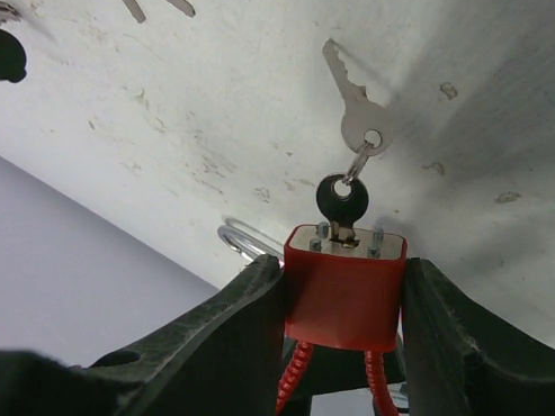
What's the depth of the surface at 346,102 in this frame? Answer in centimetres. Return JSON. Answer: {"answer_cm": 14.7}
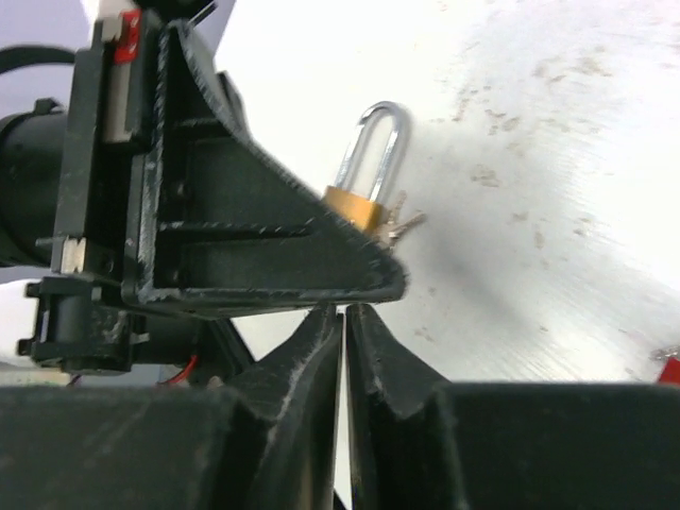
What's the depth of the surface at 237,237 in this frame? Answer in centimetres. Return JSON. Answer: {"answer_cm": 15.0}
